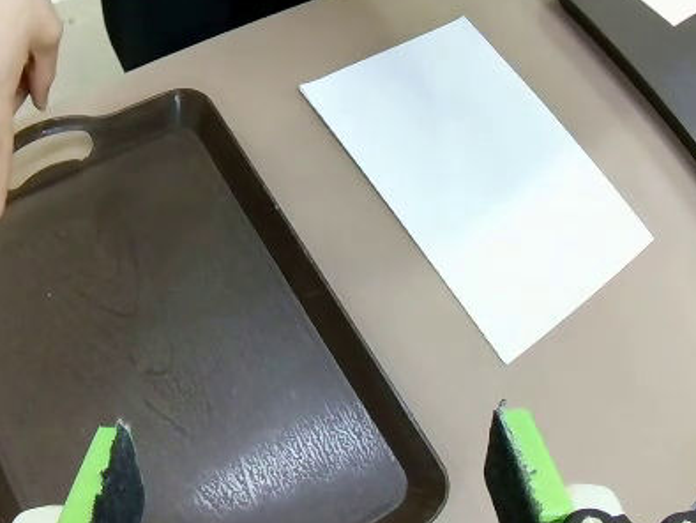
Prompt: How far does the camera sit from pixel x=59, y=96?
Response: 151.0 centimeters

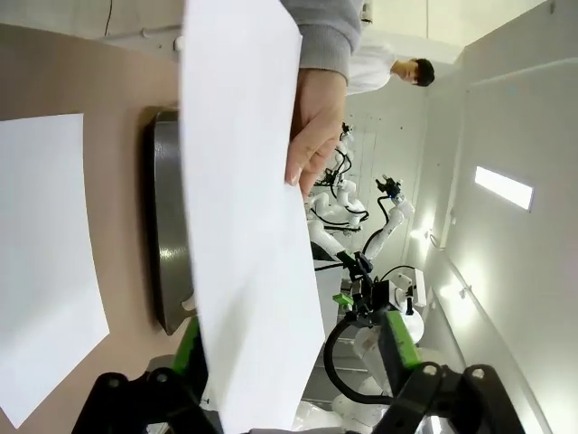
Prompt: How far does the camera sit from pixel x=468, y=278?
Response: 309.7 centimeters

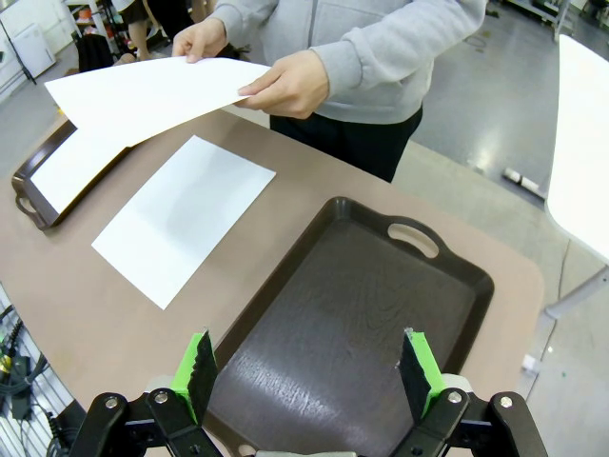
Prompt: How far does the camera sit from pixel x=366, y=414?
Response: 39.4 centimeters

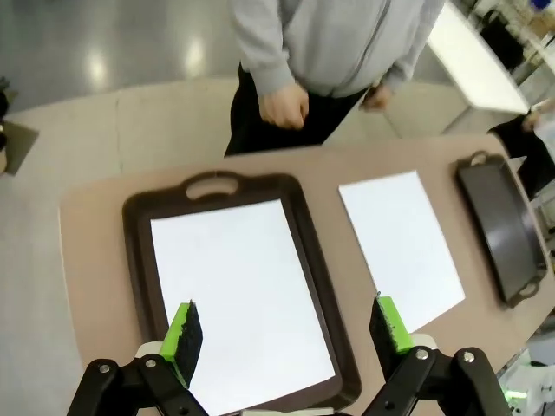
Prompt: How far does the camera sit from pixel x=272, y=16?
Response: 45.9 centimeters

